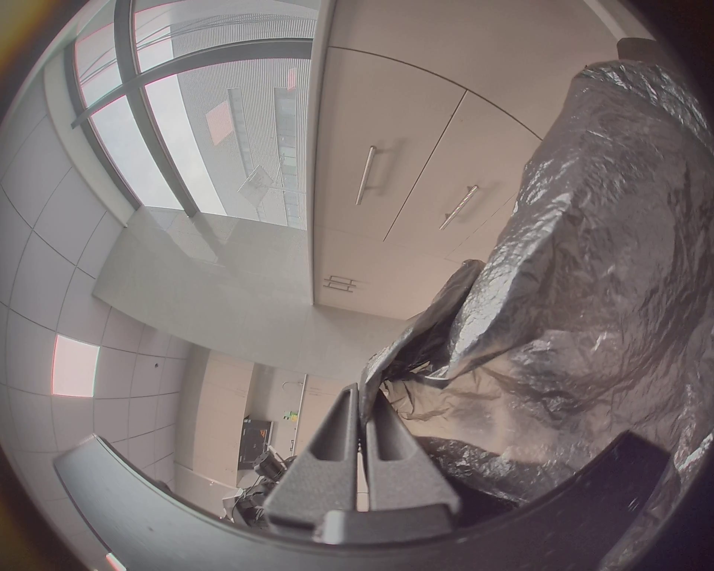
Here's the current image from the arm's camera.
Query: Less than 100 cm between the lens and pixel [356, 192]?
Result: Yes
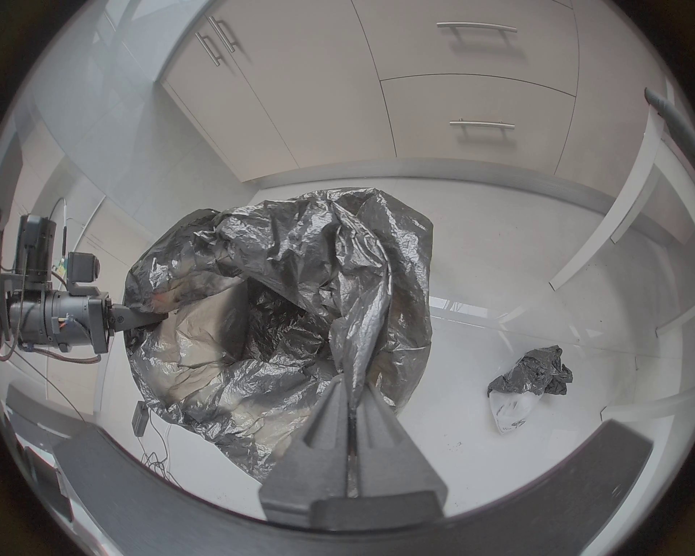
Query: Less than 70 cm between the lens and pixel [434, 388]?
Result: Yes
